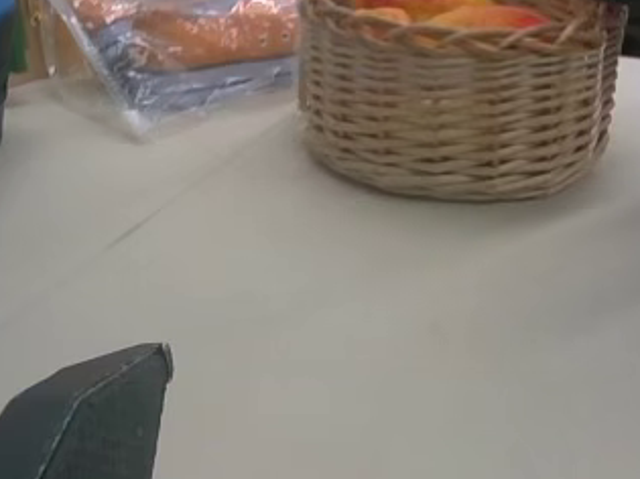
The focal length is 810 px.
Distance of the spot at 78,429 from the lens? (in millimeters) Around 72 mm
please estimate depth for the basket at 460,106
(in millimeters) Around 428 mm
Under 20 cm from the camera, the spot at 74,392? Yes
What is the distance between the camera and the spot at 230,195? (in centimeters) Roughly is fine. Around 49 cm
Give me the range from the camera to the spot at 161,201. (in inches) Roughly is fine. Around 19 in
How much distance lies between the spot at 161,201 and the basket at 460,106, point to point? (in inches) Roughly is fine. Around 7 in
